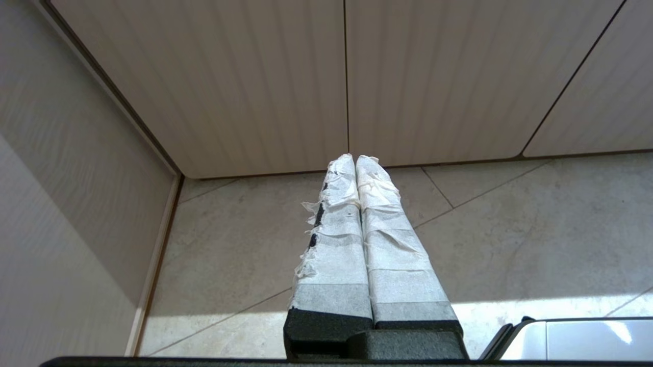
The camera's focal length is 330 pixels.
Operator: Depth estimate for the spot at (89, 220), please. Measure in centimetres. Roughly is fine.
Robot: The camera sees the spot at (89, 220) at a depth of 57 cm.
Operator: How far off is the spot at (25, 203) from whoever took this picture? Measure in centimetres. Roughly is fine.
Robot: The range from the camera to the spot at (25, 203) is 46 cm.
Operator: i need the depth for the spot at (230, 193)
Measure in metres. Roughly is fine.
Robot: The distance between the lens and the spot at (230, 193) is 0.88 m.
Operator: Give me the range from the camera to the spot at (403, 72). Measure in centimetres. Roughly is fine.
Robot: From where the picture was taken, the spot at (403, 72) is about 59 cm away.
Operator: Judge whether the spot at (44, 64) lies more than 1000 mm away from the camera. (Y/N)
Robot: N.
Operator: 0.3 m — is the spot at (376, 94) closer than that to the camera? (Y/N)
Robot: N.
